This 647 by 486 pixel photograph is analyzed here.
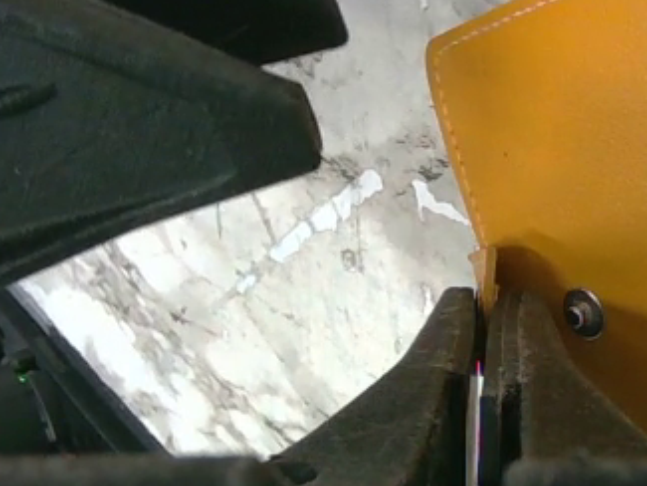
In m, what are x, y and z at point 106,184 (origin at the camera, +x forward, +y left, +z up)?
(0.133, 0.030, 0.009)

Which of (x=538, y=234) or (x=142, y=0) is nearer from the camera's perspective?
(x=538, y=234)

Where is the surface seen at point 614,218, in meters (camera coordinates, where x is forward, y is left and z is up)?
(0.126, -0.044, 0.004)

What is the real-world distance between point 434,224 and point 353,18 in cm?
5.0

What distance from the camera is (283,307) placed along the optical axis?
0.856 feet

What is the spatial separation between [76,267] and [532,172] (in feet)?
0.963

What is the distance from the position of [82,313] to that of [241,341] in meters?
0.142

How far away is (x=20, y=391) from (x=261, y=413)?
197mm

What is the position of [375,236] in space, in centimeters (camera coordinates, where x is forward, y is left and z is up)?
(21.3, -1.3, 0.2)

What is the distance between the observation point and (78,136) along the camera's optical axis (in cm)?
12.8

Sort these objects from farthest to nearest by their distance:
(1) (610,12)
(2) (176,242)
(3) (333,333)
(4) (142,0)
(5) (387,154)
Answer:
(2) (176,242) > (3) (333,333) > (5) (387,154) > (4) (142,0) > (1) (610,12)

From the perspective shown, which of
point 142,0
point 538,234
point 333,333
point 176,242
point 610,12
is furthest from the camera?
point 176,242

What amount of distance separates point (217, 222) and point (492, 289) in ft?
0.478

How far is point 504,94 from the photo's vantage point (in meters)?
0.139

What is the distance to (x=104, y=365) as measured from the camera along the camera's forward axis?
407 millimetres

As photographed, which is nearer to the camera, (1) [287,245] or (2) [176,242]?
(1) [287,245]

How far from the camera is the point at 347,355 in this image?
9.43 inches

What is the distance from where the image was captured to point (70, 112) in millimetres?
126

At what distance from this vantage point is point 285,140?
0.421 ft

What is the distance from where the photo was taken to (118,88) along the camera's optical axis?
0.406ft

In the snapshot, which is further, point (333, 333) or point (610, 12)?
point (333, 333)

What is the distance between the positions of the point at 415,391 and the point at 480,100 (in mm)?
64

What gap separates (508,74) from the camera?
0.137 meters
